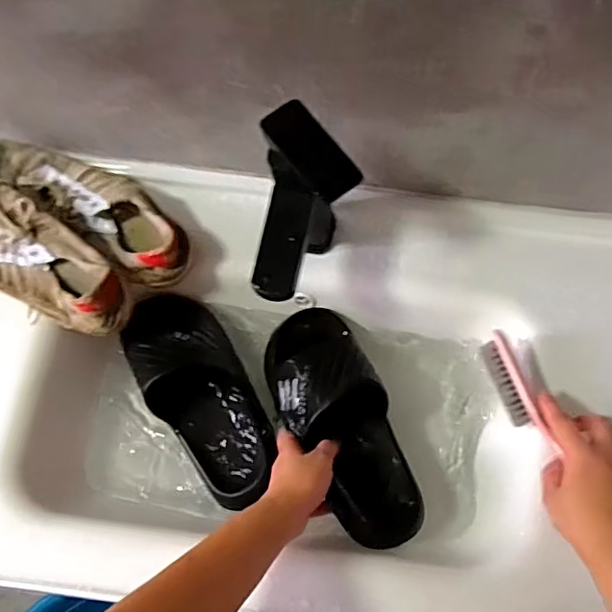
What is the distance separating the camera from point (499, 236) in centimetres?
62.1

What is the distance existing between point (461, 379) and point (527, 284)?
13.7 cm

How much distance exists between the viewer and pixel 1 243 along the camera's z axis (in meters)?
0.641

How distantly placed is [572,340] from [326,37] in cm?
38.2

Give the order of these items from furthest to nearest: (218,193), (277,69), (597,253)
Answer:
(218,193) > (597,253) > (277,69)

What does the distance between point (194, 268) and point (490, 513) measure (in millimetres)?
418

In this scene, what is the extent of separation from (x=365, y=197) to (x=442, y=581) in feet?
1.387

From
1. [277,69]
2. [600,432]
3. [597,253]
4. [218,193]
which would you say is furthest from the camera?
[218,193]

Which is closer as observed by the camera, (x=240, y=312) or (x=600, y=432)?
(x=600, y=432)

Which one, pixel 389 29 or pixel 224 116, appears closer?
pixel 389 29

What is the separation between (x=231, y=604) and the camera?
39.6 cm

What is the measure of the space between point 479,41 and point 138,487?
556 mm

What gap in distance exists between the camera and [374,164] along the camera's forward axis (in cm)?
63.3

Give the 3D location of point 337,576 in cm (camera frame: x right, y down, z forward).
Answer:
(3.1, 26.4, 50.0)

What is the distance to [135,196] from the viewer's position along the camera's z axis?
0.643 metres

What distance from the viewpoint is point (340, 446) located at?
573mm

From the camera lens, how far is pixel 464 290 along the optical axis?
62.7 cm

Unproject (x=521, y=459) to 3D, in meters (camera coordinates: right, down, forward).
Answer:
(0.235, 0.167, 0.561)

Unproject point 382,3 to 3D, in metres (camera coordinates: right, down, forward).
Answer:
(0.062, -0.225, 0.473)

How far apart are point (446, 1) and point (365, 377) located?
32.4cm

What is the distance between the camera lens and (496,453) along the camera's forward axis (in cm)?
58.7

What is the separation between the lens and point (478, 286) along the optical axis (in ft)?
2.045

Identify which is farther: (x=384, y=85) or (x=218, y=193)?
(x=218, y=193)
